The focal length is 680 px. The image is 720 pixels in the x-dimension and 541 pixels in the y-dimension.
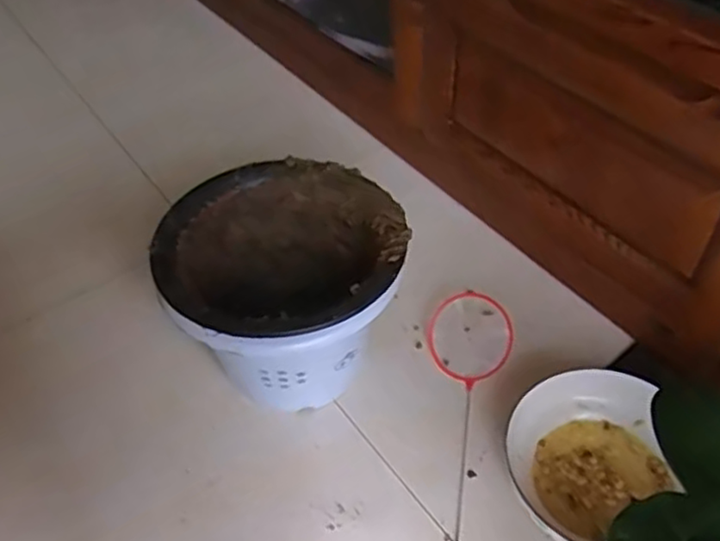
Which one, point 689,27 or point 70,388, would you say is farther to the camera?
point 70,388

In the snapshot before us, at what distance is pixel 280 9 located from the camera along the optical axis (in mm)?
1422

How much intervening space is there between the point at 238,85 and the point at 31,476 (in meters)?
0.854

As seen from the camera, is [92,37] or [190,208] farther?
[92,37]

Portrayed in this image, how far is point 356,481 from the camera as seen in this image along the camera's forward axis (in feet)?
2.620

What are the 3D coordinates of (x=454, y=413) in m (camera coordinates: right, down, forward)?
(0.119, 0.180, 0.860)

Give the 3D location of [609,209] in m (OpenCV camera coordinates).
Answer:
(0.307, -0.075, 0.842)

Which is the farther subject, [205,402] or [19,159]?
[19,159]

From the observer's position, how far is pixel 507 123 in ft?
2.944

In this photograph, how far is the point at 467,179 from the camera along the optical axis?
107.0 cm

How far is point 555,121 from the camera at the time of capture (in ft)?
2.756

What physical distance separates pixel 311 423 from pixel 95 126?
819 millimetres

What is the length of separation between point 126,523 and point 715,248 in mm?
714

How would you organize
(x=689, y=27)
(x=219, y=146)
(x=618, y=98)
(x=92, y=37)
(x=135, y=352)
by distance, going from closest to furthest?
(x=689, y=27) → (x=618, y=98) → (x=135, y=352) → (x=219, y=146) → (x=92, y=37)

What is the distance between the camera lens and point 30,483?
2.606ft

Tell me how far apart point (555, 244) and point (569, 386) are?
236 mm

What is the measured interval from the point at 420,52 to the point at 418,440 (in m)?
0.554

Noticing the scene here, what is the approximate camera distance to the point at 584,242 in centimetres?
90.6

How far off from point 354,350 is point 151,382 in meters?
0.291

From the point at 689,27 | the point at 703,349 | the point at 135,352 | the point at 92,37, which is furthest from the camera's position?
the point at 92,37

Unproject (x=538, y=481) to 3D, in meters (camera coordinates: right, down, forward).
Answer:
(0.203, 0.241, 0.778)

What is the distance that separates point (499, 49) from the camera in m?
0.853

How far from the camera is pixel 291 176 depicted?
85.2cm
